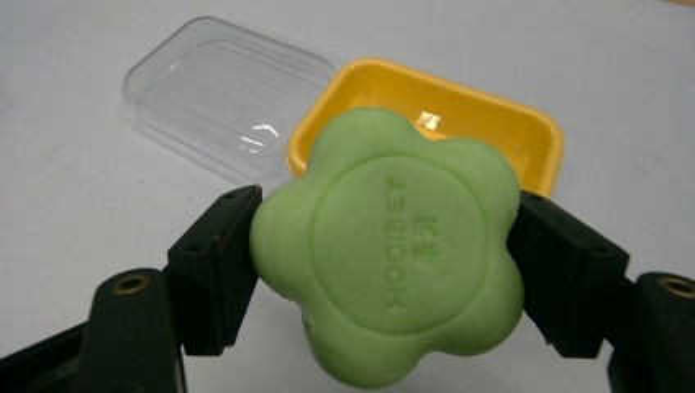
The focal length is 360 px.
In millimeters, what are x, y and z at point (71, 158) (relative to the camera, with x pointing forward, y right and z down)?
(230, -179, -25)

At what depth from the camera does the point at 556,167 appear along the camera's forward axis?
17.2 cm

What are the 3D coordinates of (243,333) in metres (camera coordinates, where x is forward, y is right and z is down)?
(0.174, -0.051, 0.067)

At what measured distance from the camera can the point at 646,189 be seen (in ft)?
0.674

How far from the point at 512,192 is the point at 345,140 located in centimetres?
4.0

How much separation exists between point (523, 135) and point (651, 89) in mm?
127

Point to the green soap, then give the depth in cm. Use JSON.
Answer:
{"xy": [390, 252], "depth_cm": 7.2}

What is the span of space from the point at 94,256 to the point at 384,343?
0.194m

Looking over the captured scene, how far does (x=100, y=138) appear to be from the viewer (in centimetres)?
23.7

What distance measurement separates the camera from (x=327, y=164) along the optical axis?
0.076 meters

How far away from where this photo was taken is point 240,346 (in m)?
0.171

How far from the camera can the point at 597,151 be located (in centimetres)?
21.9

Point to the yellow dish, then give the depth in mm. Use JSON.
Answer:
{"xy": [541, 140], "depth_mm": 188}

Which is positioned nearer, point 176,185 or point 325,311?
point 325,311

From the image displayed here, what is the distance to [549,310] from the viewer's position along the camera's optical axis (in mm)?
73

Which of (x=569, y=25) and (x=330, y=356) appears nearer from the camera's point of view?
(x=330, y=356)

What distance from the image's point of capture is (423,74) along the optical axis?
20.5cm

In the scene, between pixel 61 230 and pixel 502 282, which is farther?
pixel 61 230
